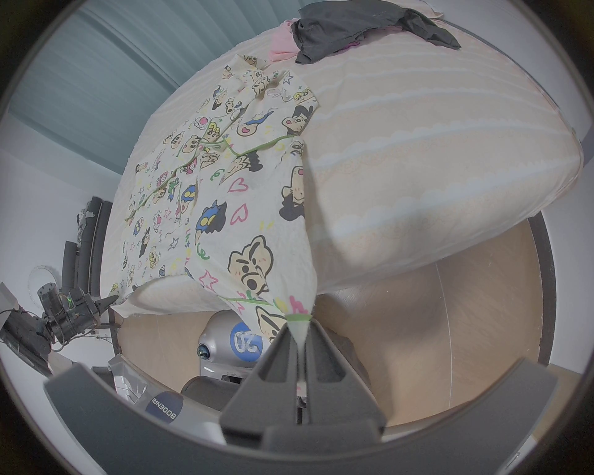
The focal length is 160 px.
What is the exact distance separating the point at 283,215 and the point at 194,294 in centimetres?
19.9

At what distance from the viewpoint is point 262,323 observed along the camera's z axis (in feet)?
0.359

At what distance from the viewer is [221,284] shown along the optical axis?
127 mm

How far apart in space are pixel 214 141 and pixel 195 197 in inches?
4.60

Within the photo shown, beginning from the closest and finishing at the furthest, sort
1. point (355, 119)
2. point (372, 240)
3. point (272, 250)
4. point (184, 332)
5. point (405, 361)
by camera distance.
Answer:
point (272, 250), point (372, 240), point (355, 119), point (405, 361), point (184, 332)

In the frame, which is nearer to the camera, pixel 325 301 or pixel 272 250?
pixel 272 250

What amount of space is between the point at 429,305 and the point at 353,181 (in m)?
0.535

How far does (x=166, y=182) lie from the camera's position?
273 mm

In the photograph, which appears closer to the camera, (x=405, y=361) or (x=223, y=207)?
(x=223, y=207)

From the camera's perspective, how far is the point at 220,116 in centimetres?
25.1

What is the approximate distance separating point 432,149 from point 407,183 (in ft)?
0.192

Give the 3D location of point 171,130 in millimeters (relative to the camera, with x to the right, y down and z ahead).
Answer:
(-420, -360, 390)

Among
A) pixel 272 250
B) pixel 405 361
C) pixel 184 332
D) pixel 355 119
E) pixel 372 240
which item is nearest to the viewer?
pixel 272 250

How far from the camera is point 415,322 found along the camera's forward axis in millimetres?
406

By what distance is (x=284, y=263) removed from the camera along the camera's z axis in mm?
104

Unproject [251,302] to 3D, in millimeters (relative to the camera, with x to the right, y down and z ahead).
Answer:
(-34, 49, 113)

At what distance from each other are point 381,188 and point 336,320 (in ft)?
1.622

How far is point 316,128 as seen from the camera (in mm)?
177

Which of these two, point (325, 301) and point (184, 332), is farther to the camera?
point (184, 332)

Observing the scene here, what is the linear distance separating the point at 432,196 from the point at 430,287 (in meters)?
0.479

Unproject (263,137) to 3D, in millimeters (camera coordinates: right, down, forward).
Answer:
(-42, -127, 181)

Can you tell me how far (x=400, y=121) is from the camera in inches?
5.59

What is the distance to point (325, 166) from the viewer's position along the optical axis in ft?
0.523
